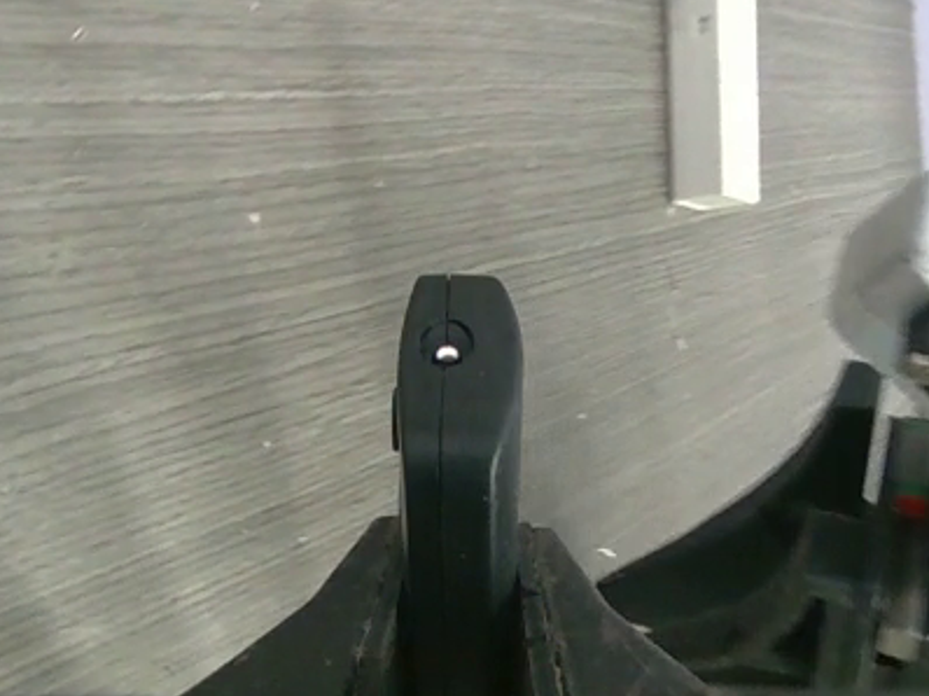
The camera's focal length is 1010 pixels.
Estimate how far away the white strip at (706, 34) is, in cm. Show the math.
Real span ≈ 3.5 cm
Endpoints: (669, 35), (757, 33)
Apparent span = √((757 - 669)² + (35 - 33)²) = 88 px
Depth = focal length · real span / apparent span = 1010 · 3.5 / 88 = 40.2 cm
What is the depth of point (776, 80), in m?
0.481
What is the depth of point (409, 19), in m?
0.279
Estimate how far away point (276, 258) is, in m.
0.242
